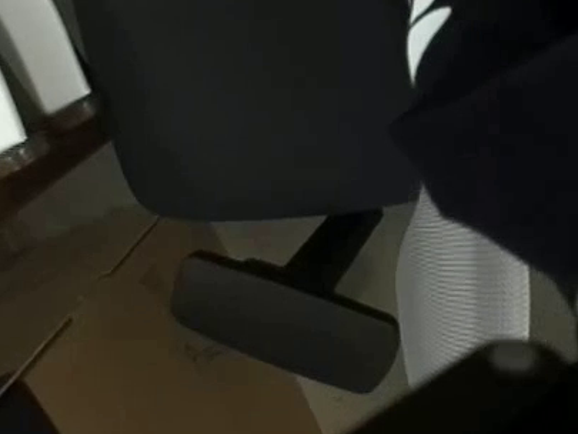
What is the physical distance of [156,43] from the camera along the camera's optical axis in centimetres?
116.2

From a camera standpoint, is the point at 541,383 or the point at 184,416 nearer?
the point at 541,383

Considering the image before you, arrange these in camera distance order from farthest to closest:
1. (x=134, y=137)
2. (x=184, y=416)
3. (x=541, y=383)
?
(x=184, y=416), (x=134, y=137), (x=541, y=383)

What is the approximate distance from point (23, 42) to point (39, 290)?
440 mm

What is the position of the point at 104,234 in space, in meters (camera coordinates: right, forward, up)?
(-0.277, 1.699, -0.026)

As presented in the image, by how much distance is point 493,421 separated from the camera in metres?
0.108

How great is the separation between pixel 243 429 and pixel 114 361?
32.2 cm

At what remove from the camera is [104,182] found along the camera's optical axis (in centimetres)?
176.9

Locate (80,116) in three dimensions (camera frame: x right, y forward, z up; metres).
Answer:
(-0.235, 1.268, 0.118)

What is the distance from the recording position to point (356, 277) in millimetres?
1807

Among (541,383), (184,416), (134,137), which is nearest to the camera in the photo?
(541,383)

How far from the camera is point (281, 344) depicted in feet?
3.540

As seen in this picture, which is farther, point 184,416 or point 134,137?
point 184,416

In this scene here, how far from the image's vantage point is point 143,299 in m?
1.536

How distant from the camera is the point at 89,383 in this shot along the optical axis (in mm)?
1377

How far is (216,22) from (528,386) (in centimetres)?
103.0

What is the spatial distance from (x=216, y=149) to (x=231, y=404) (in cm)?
60.2

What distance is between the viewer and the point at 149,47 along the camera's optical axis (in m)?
1.168

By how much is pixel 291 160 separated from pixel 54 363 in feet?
1.319

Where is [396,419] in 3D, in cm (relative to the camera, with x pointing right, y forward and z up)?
(1.1, 11.1, -2.1)

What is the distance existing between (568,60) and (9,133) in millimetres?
1018

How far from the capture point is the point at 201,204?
1235 millimetres
